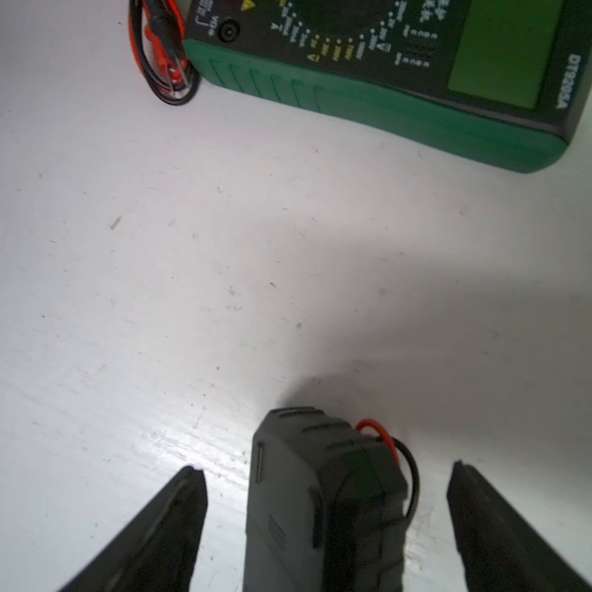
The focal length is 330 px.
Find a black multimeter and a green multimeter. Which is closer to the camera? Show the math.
Black multimeter: at (325, 501), depth ≈ 9.2 cm
Green multimeter: at (387, 77), depth ≈ 13.1 cm
Comparison: 9.2 < 13.1
Closer to the camera: black multimeter
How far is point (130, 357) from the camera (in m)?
0.16
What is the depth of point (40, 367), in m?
0.17
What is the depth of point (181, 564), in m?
0.09
